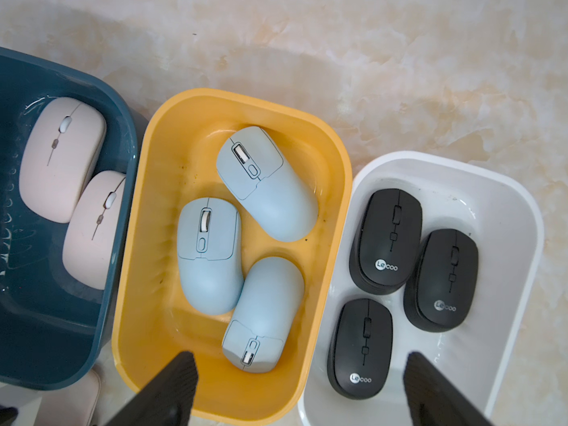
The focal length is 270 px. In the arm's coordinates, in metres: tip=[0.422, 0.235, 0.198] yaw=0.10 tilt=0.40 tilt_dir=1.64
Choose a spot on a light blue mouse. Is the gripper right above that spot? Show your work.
Light blue mouse: at (208, 222)
Where the gripper would land: (301, 261)
Offset right in the picture: about -0.084 m
Offset up in the picture: about 0.037 m
Picture right, in the arm's axes = (cos(yaw), sin(yaw)) = (cos(0.10), sin(0.10)) = (0.995, 0.100)
Picture up, in the arm's axes = (-sin(yaw), cos(yaw)) = (-0.100, 0.995)
Move = offset right * picture right + offset up * picture up = -0.084 * (0.995, 0.100) + 0.037 * (-0.100, 0.995) = (-0.087, 0.028) m
Goal = tip + move = (0.422, 0.235) + (-0.087, 0.028) = (0.335, 0.263) m
Length of the move = sqrt((-0.087)^2 + 0.028^2) = 0.091 m
Lined up (within 0.02 m)? 0.091 >= 0.02, so no
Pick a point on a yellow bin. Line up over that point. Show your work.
Yellow bin: at (160, 326)
Where the gripper would land: (301, 261)
Offset right in the picture: about -0.142 m
Offset up in the picture: about -0.064 m
Picture right, in the arm's axes = (cos(yaw), sin(yaw)) = (cos(0.10), sin(0.10)) = (0.995, 0.100)
Picture up, in the arm's axes = (-sin(yaw), cos(yaw)) = (-0.100, 0.995)
Move = offset right * picture right + offset up * picture up = -0.142 * (0.995, 0.100) + (-0.064) * (-0.100, 0.995) = (-0.135, -0.078) m
Goal = tip + move = (0.422, 0.235) + (-0.135, -0.078) = (0.287, 0.157) m
Length of the move = sqrt((-0.135)^2 + (-0.078)^2) = 0.156 m
Lined up before the move (within 0.02 m)? 0.156 >= 0.02, so no
